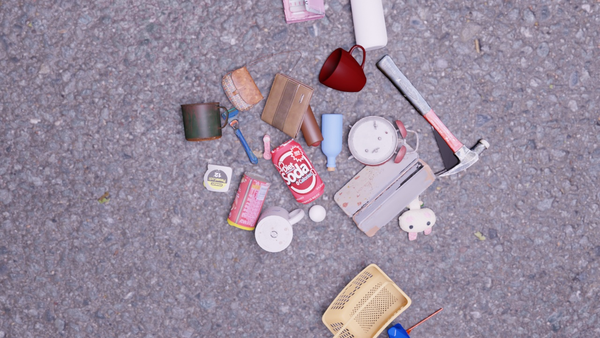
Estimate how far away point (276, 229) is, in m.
0.951
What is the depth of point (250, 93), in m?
0.957
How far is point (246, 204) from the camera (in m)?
0.966
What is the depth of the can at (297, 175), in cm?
98.8
